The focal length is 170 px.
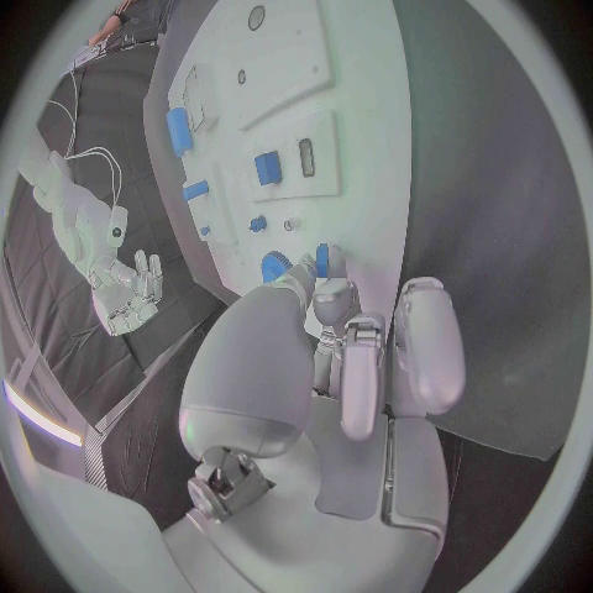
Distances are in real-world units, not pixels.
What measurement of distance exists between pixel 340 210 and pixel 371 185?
3.1 centimetres

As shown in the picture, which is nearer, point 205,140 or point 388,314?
point 388,314

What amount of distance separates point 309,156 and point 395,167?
0.063m

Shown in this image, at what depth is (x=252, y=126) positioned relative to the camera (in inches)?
5.17

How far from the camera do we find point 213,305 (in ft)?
4.653

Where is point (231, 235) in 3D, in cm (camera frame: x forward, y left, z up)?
(24.2, 10.5, 7.7)

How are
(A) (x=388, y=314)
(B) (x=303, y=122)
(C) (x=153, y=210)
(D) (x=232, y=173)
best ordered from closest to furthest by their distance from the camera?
(B) (x=303, y=122), (A) (x=388, y=314), (D) (x=232, y=173), (C) (x=153, y=210)

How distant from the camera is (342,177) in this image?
0.368 ft

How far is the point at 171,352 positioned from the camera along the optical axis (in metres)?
1.016

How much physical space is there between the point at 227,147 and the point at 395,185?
0.190 meters

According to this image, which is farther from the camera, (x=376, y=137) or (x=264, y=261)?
(x=264, y=261)

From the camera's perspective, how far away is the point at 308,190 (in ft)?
0.424

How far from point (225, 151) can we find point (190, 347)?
116.7cm

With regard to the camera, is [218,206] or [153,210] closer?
[218,206]

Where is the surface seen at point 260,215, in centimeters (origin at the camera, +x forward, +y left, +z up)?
(19.3, 4.8, 8.0)

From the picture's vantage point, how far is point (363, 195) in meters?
0.110

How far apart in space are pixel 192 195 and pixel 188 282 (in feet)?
3.996

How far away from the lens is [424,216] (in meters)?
0.093

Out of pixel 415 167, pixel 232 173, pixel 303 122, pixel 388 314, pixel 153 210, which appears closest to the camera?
pixel 415 167

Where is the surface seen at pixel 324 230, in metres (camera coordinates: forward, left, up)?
(0.148, -0.023, 0.049)

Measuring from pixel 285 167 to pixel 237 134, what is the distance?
0.265 ft

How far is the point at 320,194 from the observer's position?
12.5 cm

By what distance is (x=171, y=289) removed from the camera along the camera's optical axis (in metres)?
1.051
